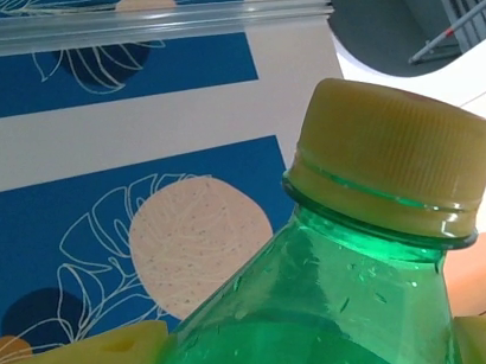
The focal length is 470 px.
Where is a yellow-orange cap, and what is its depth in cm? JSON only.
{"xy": [397, 159], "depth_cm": 7.4}
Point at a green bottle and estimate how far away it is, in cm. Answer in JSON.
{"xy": [323, 351], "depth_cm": 6.7}
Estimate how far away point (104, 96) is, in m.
0.752
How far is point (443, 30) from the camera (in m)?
2.464
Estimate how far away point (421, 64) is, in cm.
257.2
